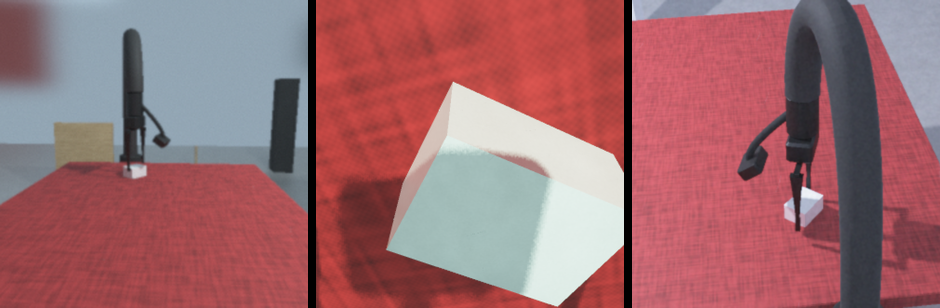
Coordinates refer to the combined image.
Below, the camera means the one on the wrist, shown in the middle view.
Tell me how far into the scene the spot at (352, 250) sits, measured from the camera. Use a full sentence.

Relative to the camera, the spot at (352, 250) sits at a depth of 157mm.

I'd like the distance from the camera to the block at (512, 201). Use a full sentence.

From where the picture was taken, the block at (512, 201) is about 98mm away.

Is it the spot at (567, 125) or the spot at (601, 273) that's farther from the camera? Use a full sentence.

Out of the spot at (567, 125) and the spot at (601, 273), the one further from the camera is the spot at (601, 273).

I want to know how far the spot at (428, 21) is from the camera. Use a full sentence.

The z-distance from the camera to the spot at (428, 21) is 104mm.

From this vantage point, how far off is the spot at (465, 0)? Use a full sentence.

The distance between the lens and the spot at (465, 0) is 100mm.

